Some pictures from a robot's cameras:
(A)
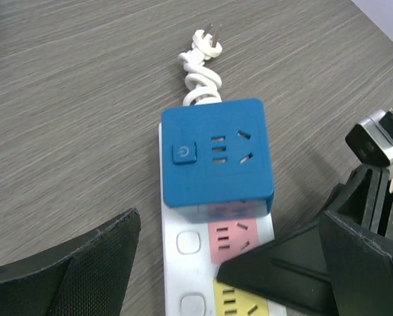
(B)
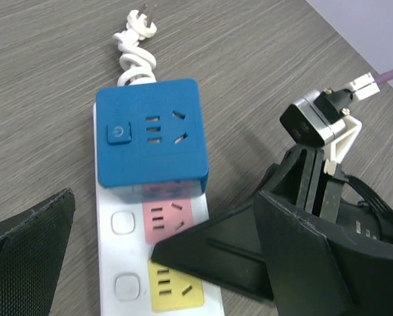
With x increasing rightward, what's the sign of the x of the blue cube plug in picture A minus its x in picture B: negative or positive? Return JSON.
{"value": "positive"}
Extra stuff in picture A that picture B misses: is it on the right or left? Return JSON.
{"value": "left"}
